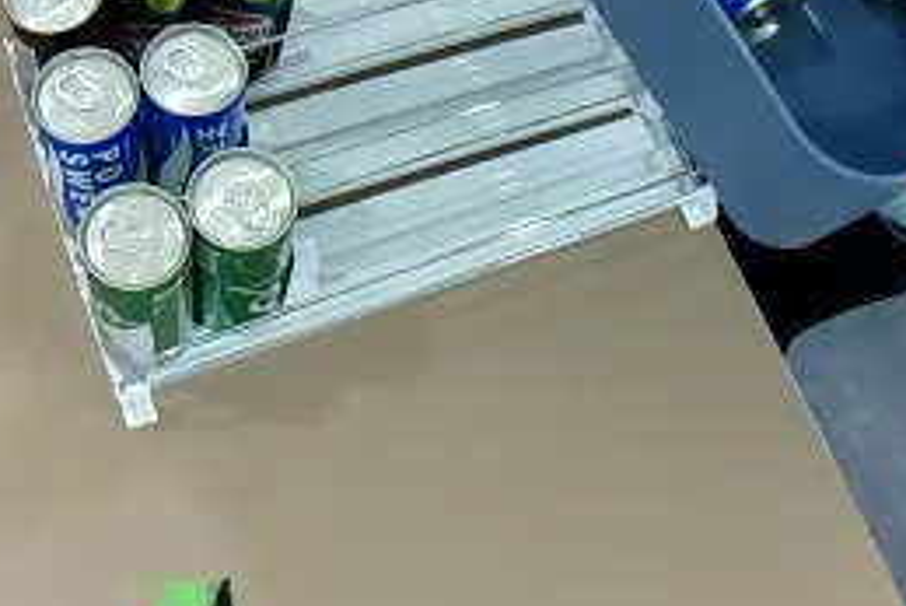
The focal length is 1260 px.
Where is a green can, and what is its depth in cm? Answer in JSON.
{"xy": [243, 197], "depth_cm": 57.2}
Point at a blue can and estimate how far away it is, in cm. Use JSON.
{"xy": [85, 92], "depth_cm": 56.9}
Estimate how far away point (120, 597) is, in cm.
62.4
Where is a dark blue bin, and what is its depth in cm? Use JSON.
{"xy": [855, 61], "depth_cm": 67.2}
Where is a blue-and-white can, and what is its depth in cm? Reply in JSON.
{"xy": [194, 68], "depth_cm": 58.8}
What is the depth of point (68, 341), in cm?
66.6
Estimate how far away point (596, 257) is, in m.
0.760
